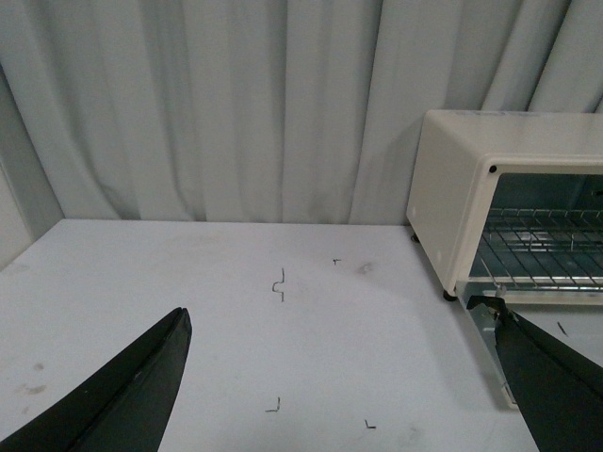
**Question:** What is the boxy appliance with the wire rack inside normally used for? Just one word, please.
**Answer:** Cooking

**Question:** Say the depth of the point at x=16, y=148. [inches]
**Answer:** 21.0 inches

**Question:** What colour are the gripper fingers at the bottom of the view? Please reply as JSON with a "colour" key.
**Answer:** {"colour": "black"}

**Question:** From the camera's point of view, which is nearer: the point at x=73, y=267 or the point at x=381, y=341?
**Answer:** the point at x=381, y=341

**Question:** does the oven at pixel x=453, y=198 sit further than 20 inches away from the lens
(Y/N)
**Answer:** N

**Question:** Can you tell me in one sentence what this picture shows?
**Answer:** A cream-coloured toaster oven with its door open and a wire rack inside sits at the right of a mostly bare, marked white tabletop in front of a pale curtain, with two dark gripper fingers reaching in from the bottom.

